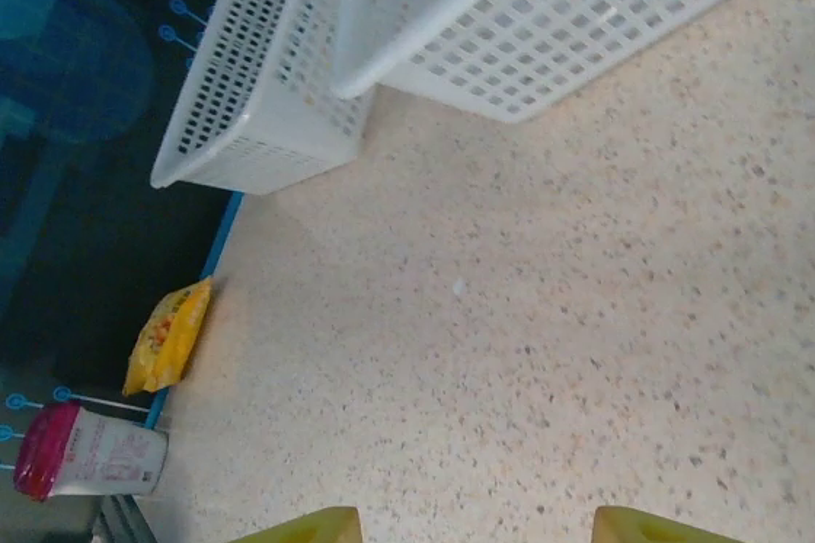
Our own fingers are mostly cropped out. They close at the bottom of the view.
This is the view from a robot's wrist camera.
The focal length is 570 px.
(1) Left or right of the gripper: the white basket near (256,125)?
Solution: That's left.
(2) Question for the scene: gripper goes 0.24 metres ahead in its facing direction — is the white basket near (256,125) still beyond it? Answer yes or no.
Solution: yes
